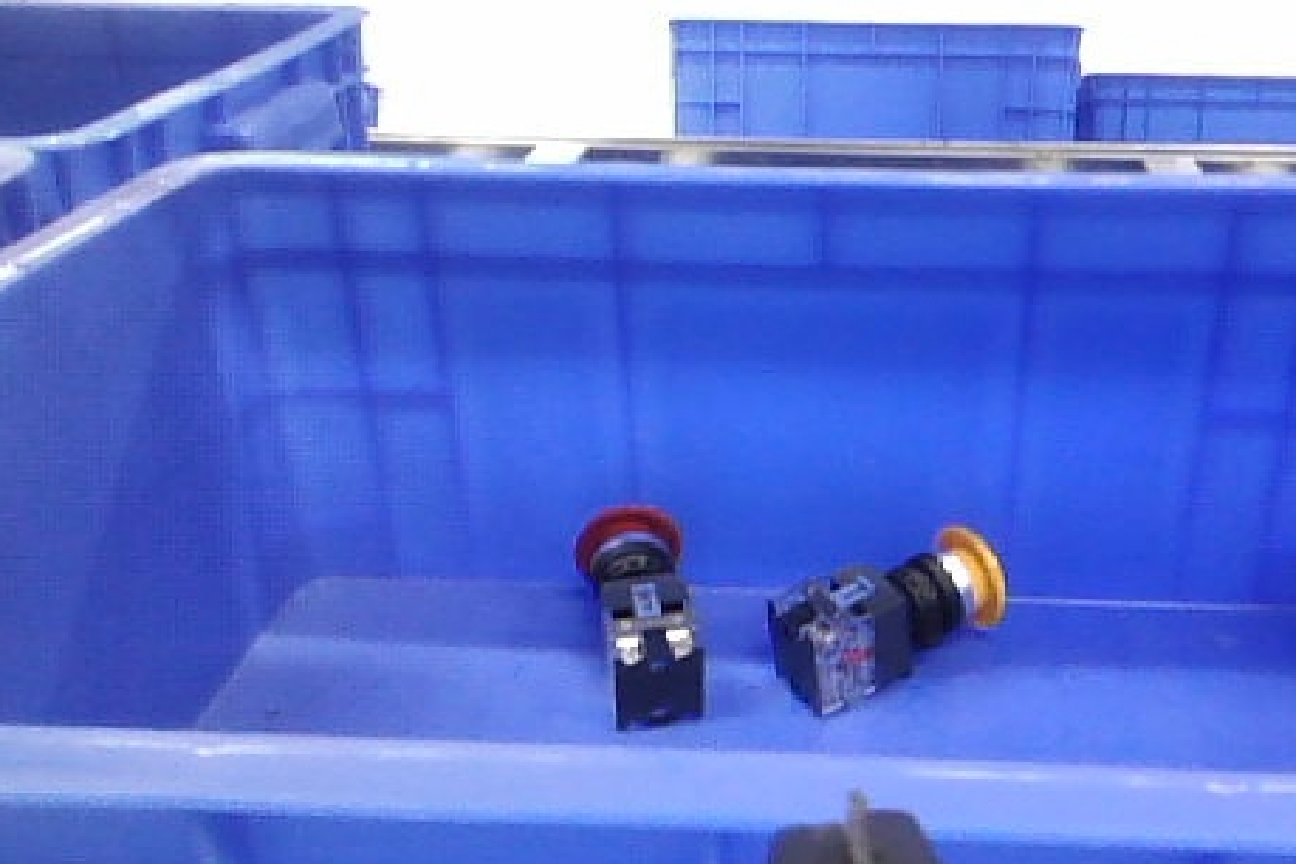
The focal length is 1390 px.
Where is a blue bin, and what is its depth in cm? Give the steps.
Location: (752, 80)
Opposite edges: (675, 78), (1076, 84)
Size in the image = √((1076 - 675)² + (84 - 78)²) = 401 px
True size ≈ 41.9 cm
Depth = focal length · true size / size in the image = 1390 · 41.9 / 401 = 145.2 cm
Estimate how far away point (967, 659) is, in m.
0.499
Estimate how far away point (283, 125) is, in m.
0.642
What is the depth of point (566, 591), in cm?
52.9
